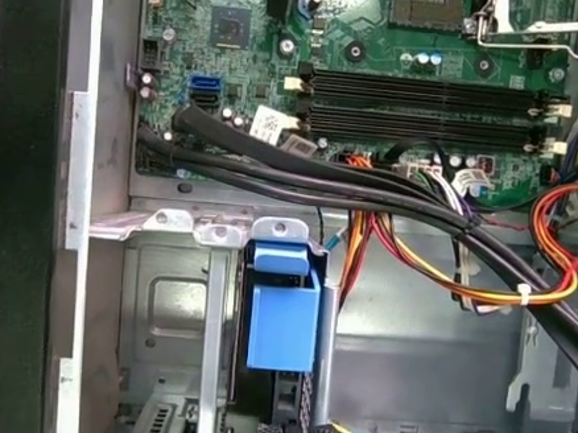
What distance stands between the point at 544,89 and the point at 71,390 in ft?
0.951

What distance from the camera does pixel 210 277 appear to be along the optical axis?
0.163 m

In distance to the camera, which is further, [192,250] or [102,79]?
[192,250]

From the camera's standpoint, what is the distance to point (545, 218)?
297mm

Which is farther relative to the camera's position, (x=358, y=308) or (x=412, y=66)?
(x=358, y=308)

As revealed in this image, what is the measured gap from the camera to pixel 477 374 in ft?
1.086

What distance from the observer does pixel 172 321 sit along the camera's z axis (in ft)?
1.021

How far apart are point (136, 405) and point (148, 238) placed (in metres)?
0.102

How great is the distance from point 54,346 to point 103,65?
13.2 centimetres

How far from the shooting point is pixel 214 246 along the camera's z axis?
0.523 feet

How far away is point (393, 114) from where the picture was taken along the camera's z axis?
0.297 metres

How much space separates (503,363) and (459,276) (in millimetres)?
109

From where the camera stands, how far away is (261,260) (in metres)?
0.157

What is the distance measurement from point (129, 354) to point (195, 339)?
0.133 feet

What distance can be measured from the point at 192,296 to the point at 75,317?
165mm

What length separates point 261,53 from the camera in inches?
11.58

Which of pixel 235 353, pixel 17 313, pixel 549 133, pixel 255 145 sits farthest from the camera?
pixel 549 133

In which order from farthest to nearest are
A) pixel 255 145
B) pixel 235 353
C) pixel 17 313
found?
pixel 255 145, pixel 235 353, pixel 17 313

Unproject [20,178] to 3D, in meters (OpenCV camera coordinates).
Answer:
(-0.072, -0.010, 0.137)

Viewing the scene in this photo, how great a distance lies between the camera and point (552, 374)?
10.71 inches

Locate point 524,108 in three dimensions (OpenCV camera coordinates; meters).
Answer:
(0.134, -0.061, 0.303)

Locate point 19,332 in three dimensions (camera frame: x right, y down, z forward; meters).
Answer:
(-0.074, 0.032, 0.139)

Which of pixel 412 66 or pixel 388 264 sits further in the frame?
pixel 388 264
